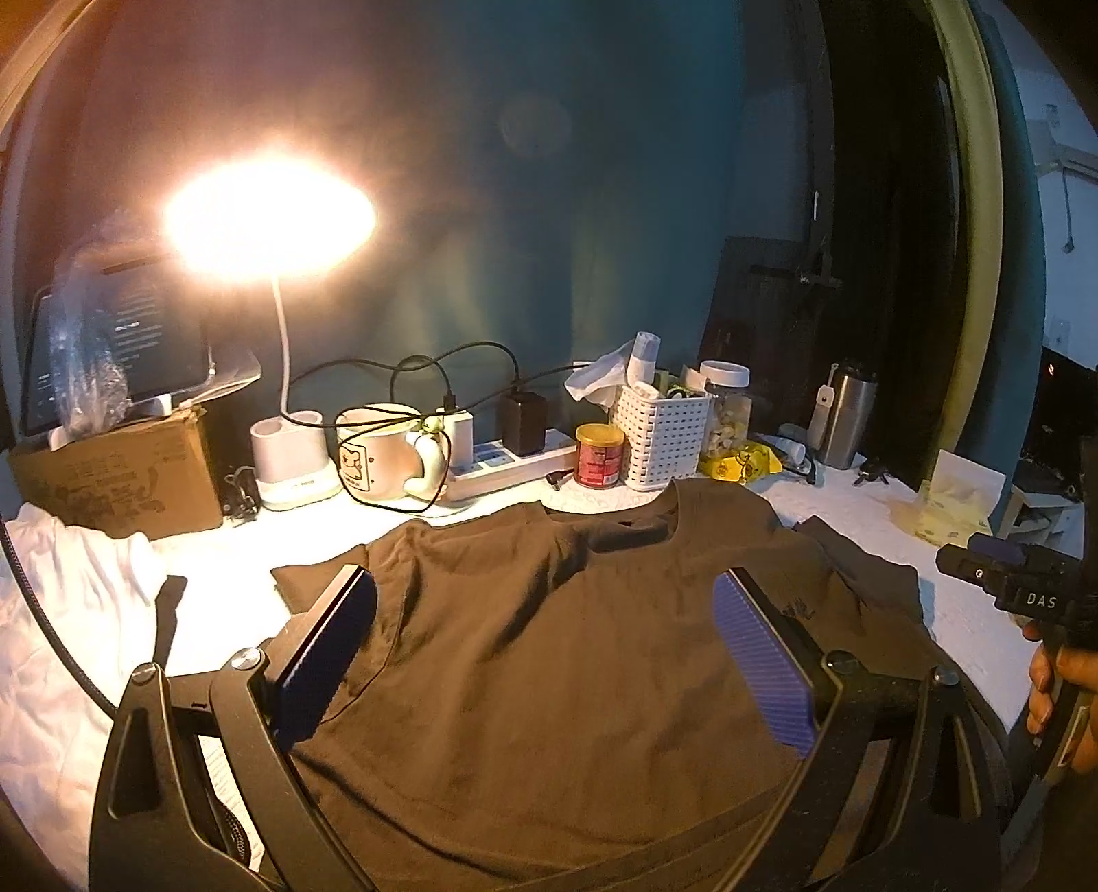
> Tell which is farther away: the white basket or the brown T-shirt.
the white basket
> How long is the red can, as best you can tell, in metres?
0.077 m
> What distance separates the lit lamp from the camera, in metres?
0.244 m
> Of the mug and the bench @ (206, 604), which is a longer way from the camera?
the mug
> gripper aperture needed for the red can, in metres?
0.054 m
> Give me the depth of the red can. (in metres)
0.477 m
